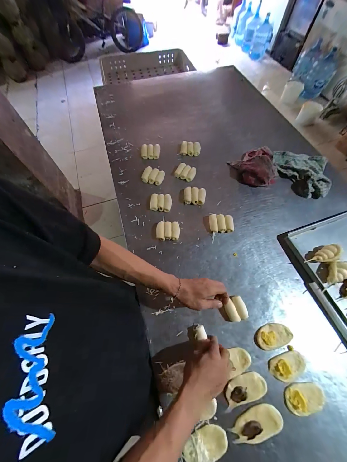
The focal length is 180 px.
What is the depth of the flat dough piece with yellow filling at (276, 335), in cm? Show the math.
Edge pixels: (254, 336), (293, 336)
Physical size: about 10.4 cm
Apparent size = 293 - 254 = 39 px
Distance from the camera = focal length * physical size / apparent size = 180 * 10.4 / 39 = 48.0 cm
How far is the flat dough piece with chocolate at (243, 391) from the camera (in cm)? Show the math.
Edge pixels: (225, 397), (266, 381)
Physical size: about 10.4 cm
Apparent size = sqrt((266 - 225)^2 + (397 - 381)^2) = 44 px
Distance from the camera = focal length * physical size / apparent size = 180 * 10.4 / 44 = 42.5 cm
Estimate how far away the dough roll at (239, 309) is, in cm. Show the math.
Edge pixels: (235, 295), (246, 319)
Physical size: about 7.3 cm
Apparent size = sqrt((246 - 235)^2 + (319 - 295)^2) = 26 px
Distance from the camera = focal length * physical size / apparent size = 180 * 7.3 / 26 = 50.5 cm
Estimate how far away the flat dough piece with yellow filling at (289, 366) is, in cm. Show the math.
Edge pixels: (268, 365), (305, 365)
Physical size: about 9.3 cm
Apparent size = 305 - 268 = 37 px
Distance from the camera = focal length * physical size / apparent size = 180 * 9.3 / 37 = 45.2 cm
